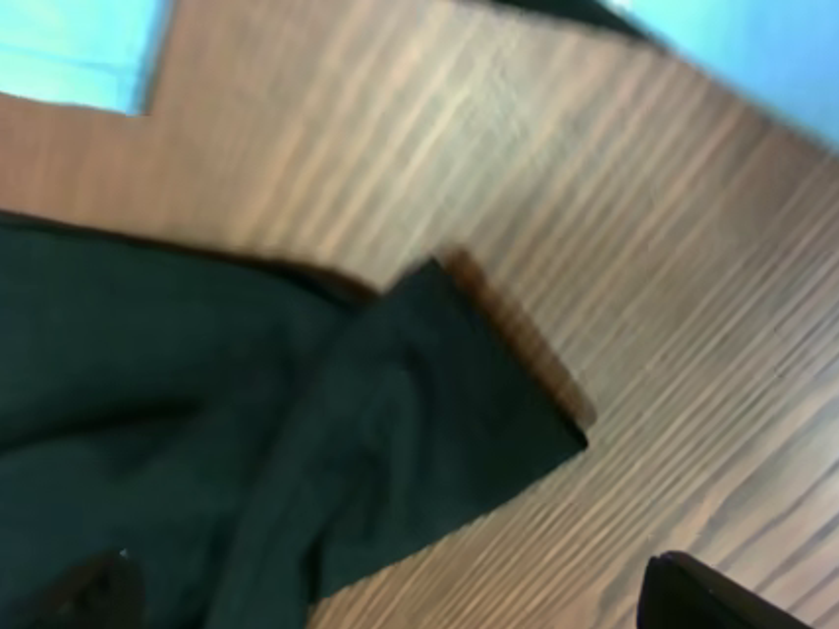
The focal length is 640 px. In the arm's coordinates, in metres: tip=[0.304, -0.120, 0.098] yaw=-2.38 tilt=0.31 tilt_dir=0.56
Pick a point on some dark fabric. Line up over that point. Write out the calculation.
Dark fabric: at (63, 394)
Going straight down, the gripper lands at: (496, 353)
Gap right in the picture ≈ -0.174 m
Gap up in the picture ≈ -0.042 m
Picture right, in the arm's axes = (cos(yaw), sin(yaw)) = (cos(-2.38), sin(-2.38)) = (-0.724, -0.690)
Picture up, in the arm's axes = (-sin(yaw), cos(yaw)) = (0.690, -0.724)
Move = gap right × picture right + gap up × picture up = -0.174 × (-0.724, -0.690) + (-0.042) × (0.690, -0.724) = (0.097, 0.150) m
New position = tip + move = (0.304, -0.120) + (0.097, 0.150) = (0.401, 0.030) m
Distance to move = √(0.097² + 0.150²) = 0.179 m
Lined up already (within 0.02 m)? 0.179 ≥ 0.02, so no
